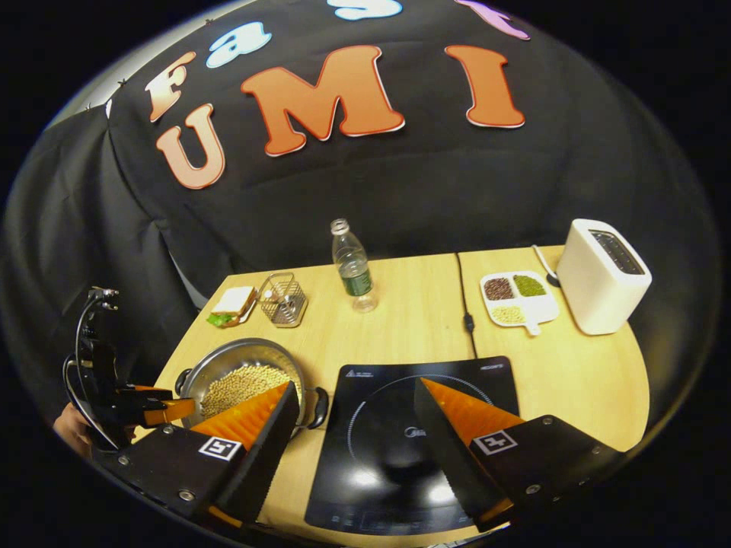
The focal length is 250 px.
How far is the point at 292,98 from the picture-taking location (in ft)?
1.360

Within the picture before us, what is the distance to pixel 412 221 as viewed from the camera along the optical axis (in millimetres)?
665

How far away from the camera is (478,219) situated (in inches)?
25.44

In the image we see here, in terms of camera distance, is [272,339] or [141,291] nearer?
[272,339]

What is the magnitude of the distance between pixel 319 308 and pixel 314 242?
0.267 metres

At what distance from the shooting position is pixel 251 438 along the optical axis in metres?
0.078

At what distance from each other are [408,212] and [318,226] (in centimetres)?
26.1

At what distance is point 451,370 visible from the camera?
12.88 inches

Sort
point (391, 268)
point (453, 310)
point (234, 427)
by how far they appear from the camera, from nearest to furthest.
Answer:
point (234, 427) < point (453, 310) < point (391, 268)

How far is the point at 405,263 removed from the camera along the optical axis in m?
0.619

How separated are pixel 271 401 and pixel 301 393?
0.241 metres

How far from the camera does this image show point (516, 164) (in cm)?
51.5

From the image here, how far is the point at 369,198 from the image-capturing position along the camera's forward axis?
0.622 metres

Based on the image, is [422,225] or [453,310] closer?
[453,310]

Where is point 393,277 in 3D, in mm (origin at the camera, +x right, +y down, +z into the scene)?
(67, 9, 585)

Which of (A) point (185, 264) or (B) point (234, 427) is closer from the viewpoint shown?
(B) point (234, 427)

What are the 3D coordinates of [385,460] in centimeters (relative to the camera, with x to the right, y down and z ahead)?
(3.0, 25.8, 21.5)

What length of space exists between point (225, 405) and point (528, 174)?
0.976 m

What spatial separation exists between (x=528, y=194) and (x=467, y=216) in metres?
0.218

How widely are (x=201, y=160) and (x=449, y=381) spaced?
0.849 meters

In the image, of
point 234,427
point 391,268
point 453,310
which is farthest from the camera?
point 391,268

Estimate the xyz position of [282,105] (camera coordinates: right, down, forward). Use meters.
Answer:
(-0.189, -0.463, 0.427)

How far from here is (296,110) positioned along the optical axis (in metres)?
0.440
